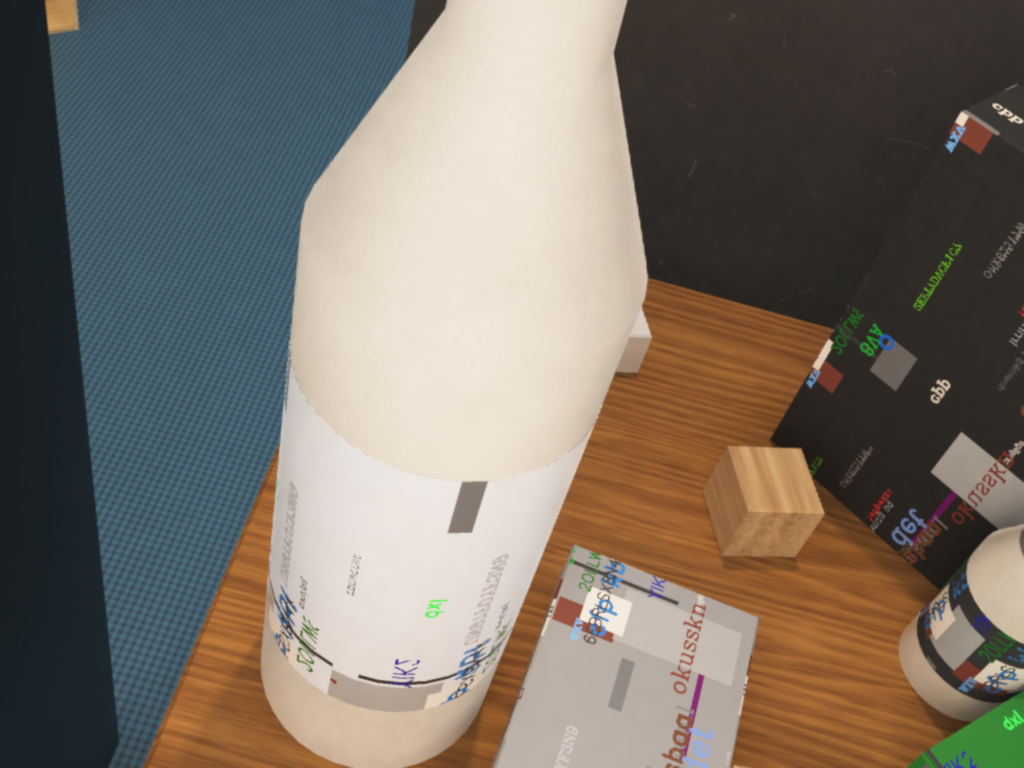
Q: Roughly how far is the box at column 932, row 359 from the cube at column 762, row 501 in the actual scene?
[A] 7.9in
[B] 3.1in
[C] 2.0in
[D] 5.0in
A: [B] 3.1in
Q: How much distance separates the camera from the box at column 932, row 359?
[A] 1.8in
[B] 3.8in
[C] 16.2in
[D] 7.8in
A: [C] 16.2in
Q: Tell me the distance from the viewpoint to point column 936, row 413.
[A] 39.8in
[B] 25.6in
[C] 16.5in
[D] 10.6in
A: [C] 16.5in
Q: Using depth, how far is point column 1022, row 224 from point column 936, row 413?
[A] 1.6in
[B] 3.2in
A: [B] 3.2in
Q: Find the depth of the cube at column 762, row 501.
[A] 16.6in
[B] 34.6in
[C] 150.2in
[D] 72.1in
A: [A] 16.6in
